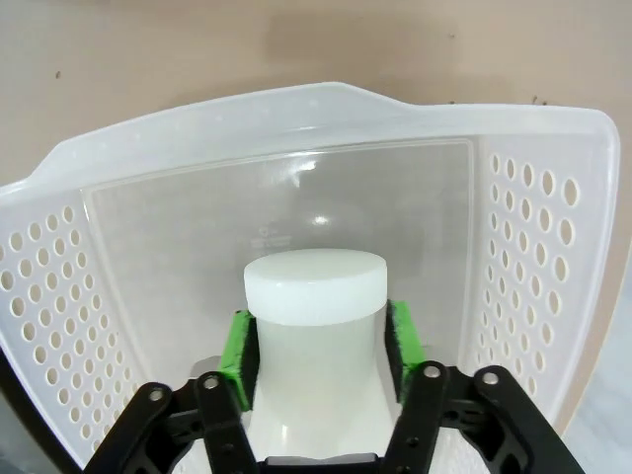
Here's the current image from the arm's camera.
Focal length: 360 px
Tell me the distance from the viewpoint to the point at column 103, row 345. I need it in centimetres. 16.2
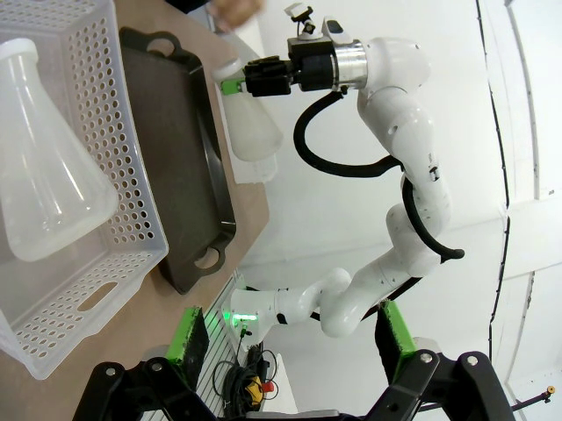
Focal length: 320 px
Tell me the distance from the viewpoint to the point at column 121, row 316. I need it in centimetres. 32.7
